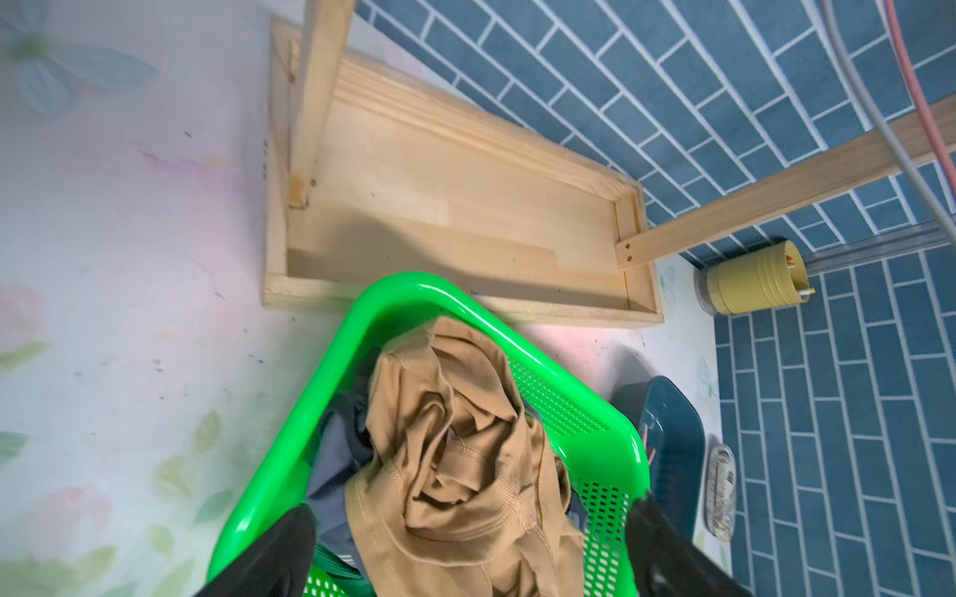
tool tip to the green basket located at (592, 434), distance please
1) 13.4 inches
2) 6.4 inches
3) 28.3 inches
1) 13.4 inches
